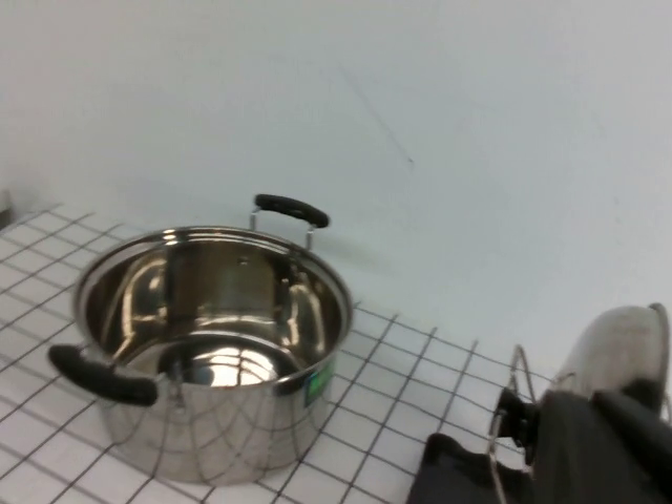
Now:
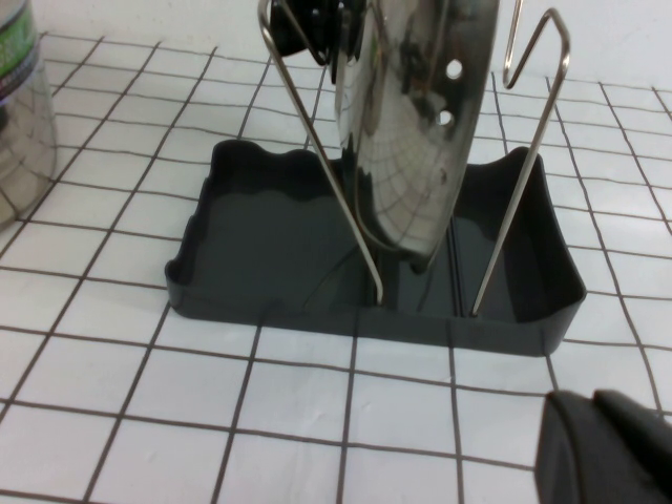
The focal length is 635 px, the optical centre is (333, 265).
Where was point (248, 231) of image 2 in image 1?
out of view
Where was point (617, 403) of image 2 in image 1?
on the gripper
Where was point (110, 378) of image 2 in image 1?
out of view
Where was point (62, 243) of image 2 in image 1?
[320, 486]
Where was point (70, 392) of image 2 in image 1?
out of view
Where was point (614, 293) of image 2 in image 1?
out of view
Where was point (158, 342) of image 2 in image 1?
out of view
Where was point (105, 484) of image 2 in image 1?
out of view
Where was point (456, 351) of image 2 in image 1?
out of view
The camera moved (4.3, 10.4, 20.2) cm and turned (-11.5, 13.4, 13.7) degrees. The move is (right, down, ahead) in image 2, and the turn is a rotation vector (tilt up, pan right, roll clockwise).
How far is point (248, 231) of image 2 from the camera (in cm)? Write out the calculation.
In image 1: out of view, so can't triangulate
Depth ~ 38.3 cm
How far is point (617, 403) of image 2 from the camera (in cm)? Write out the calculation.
In image 1: it moves with the camera, so can't triangulate
Depth ~ 10.8 cm
